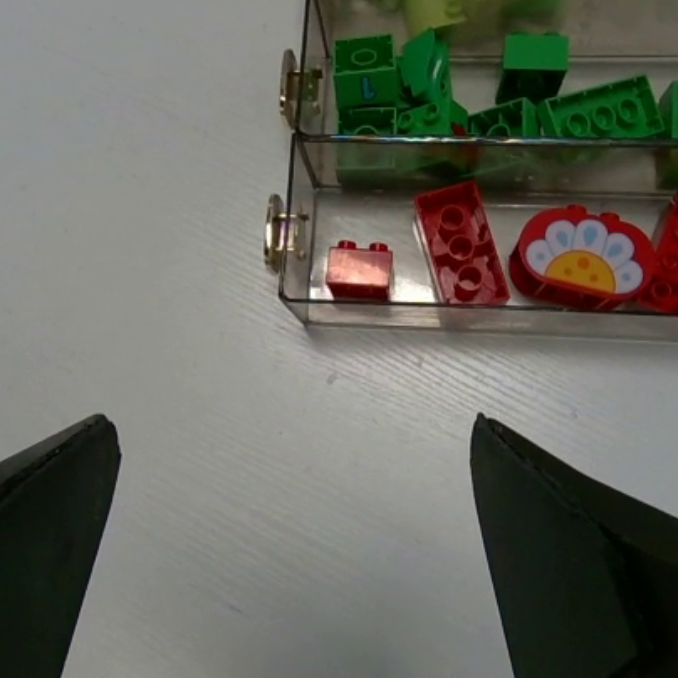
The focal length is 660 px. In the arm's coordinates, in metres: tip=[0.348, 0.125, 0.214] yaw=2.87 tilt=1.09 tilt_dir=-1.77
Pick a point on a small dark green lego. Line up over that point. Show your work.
Small dark green lego: at (534, 64)
Going straight down, the gripper lands at: (358, 467)
Error right in the image ≈ 0.092 m
Error up in the image ≈ 0.198 m
Image right, in the arm's axes = (cos(yaw), sin(yaw)) = (cos(2.87), sin(2.87)) = (-0.963, 0.268)
Image up, in the arm's axes = (-sin(yaw), cos(yaw)) = (-0.268, -0.963)
Move = error right · image right + error up · image up = 0.092 · (-0.963, 0.268) + 0.198 · (-0.268, -0.963) = (-0.142, -0.166) m
New position = tip + move = (0.348, 0.125) + (-0.142, -0.166) = (0.206, -0.041) m
Distance to move = √((-0.142)² + (-0.166)²) = 0.218 m
Already lined up (within 0.02 m)? 0.218 ≥ 0.02, so no
